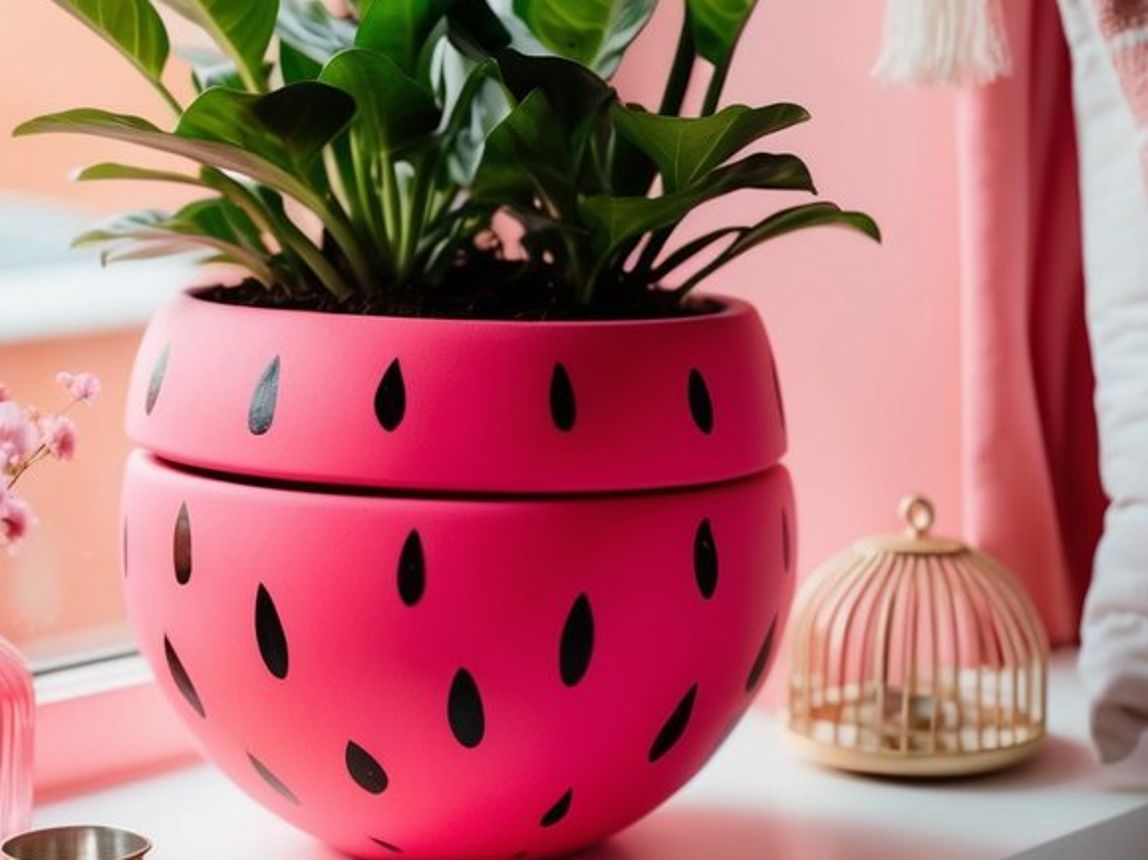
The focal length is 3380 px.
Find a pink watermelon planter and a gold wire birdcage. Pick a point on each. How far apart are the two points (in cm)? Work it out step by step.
Pink watermelon planter: at (457, 563), depth ≈ 112.3 cm
Gold wire birdcage: at (916, 658), depth ≈ 142.1 cm
Difference across the image ≈ 19.9 cm
Depth difference = 142.1 - 112.3 = 29.8 cm
Distance = √(difference across the image² + depth difference²) = √(19.9² + 29.8²) = 35.8 cm
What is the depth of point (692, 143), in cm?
115.0
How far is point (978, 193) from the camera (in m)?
1.445
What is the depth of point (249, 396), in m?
1.155
